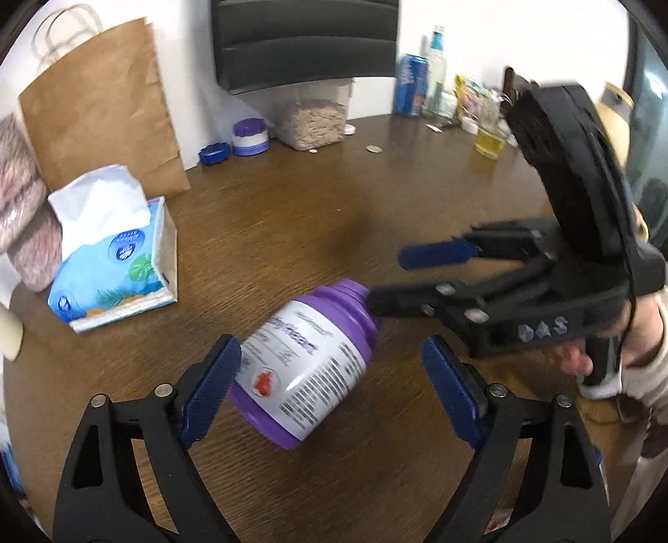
Q: Camera-wise, point (525, 379) or point (188, 117), which is closer? Answer in JSON.
A: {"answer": "point (525, 379)"}
Q: Camera-wise, point (495, 293) or point (315, 194), which is closer? Answer in JSON.
A: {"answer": "point (495, 293)"}
Q: Camera-wise, point (122, 373) or point (146, 213), which is closer? Answer in JSON.
A: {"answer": "point (122, 373)"}
Q: Estimate the camera's range to point (496, 360). In inches, please. Answer in JSON.
A: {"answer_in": 7.0}
